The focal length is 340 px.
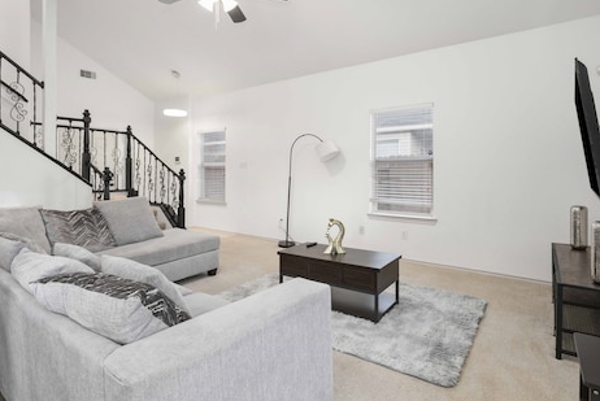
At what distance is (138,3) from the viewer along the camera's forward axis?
4920 mm

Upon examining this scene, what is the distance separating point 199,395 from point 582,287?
2.27m

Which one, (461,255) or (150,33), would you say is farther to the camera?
(150,33)

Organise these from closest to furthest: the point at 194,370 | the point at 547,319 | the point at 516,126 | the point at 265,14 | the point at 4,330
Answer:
the point at 194,370
the point at 4,330
the point at 547,319
the point at 516,126
the point at 265,14

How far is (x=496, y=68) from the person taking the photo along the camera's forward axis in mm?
3777

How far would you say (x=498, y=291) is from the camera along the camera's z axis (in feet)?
11.5

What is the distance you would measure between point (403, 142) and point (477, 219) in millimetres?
1381

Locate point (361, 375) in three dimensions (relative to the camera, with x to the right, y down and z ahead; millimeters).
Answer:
(386, 1061, 2168)

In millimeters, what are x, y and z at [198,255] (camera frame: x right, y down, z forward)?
(-1113, 586, 3930)

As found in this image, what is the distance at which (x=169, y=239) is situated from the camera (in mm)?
3924

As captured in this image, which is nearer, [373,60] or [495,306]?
[495,306]

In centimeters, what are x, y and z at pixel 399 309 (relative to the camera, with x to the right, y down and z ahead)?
(89, 95, 307)

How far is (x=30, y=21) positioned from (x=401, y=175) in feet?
20.8

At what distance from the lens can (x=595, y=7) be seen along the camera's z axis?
313 centimetres

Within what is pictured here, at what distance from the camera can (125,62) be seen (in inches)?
264

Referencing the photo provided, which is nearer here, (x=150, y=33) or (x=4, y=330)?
(x=4, y=330)

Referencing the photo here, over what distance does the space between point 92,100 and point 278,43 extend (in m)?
4.43

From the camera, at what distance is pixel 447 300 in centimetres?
322

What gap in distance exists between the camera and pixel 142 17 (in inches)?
205

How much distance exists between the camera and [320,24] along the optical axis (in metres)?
4.29

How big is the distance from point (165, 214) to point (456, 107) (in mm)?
4519

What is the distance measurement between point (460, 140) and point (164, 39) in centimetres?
484

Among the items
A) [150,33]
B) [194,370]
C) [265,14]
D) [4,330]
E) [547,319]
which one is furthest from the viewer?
[150,33]
